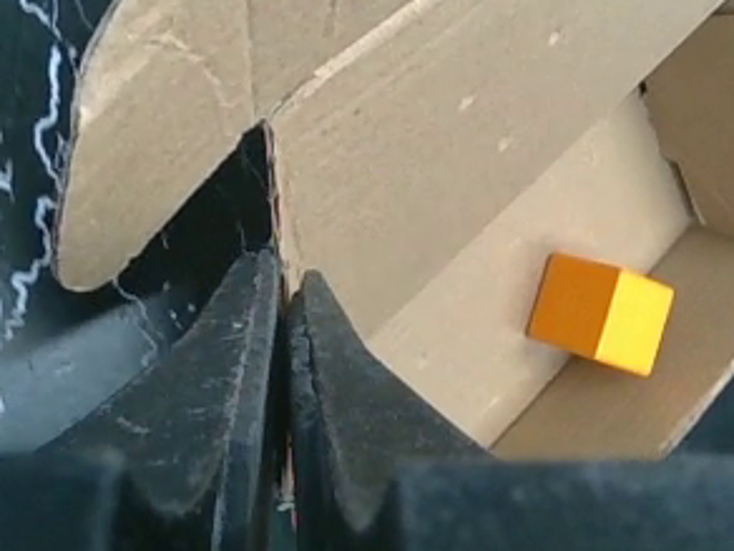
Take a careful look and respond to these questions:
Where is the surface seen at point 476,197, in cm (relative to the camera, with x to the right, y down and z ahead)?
(2.3, -1.7, 21.2)

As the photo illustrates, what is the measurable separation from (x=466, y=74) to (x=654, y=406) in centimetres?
18.1

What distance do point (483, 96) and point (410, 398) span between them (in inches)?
4.03

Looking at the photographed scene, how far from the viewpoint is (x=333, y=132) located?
15.4 cm

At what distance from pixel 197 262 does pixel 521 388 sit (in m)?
0.128

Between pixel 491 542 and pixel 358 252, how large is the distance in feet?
0.506

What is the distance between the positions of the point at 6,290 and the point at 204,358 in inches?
5.42

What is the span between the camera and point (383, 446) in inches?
3.25

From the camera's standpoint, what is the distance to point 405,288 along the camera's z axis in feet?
0.704

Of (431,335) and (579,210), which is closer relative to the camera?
(431,335)

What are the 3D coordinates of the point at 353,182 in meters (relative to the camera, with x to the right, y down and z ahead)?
(-0.003, -0.016, 0.169)

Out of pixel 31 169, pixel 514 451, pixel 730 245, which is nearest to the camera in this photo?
pixel 31 169

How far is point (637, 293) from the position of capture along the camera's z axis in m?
0.313

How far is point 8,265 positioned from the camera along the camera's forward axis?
8.81 inches

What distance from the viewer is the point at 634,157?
34.1cm

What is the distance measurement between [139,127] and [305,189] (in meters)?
0.048

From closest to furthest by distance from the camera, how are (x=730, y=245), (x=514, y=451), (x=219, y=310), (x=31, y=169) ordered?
(x=219, y=310) < (x=31, y=169) < (x=514, y=451) < (x=730, y=245)

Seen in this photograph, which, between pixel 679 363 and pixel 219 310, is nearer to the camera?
pixel 219 310

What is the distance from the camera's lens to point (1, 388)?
229mm

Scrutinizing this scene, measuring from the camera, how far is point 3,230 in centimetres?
22.1

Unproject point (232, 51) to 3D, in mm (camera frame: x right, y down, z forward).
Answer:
(-17, -28, 119)

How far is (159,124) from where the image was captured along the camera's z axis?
4.60 inches

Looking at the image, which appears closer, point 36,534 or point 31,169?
point 36,534
